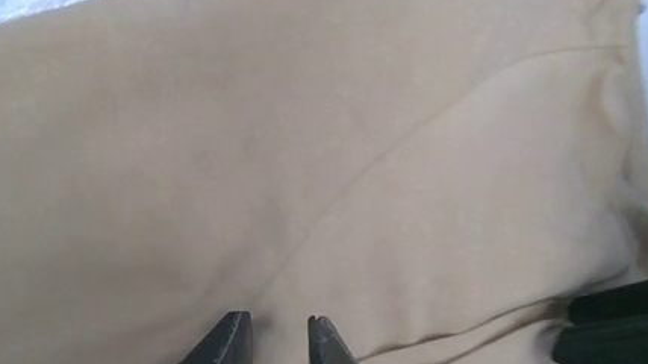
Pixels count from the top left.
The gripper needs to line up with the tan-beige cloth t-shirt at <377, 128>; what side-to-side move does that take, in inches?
1.2in right
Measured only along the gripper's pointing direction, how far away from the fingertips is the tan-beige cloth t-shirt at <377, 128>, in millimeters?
79mm
